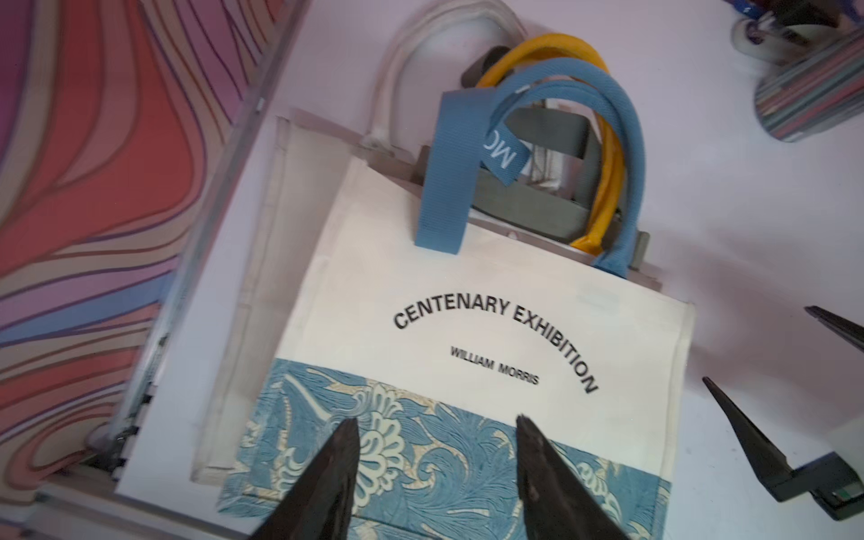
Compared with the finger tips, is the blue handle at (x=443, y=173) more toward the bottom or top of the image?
The blue handle at (x=443, y=173) is closer to the top edge than the finger tips.
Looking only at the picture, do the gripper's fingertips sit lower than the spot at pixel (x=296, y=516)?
No.
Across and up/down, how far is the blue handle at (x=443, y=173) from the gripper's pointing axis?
Go 0.7 centimetres to the right and 4.3 centimetres up.
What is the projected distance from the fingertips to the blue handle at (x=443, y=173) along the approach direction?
16.8 centimetres from the fingertips.
